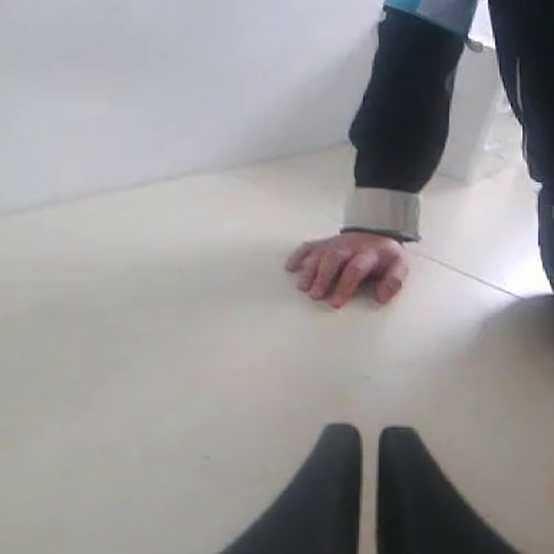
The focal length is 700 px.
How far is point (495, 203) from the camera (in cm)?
118.4
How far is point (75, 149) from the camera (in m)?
0.71
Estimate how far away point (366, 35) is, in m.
1.13
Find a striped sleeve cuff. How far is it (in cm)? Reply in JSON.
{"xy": [385, 211], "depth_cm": 79.5}
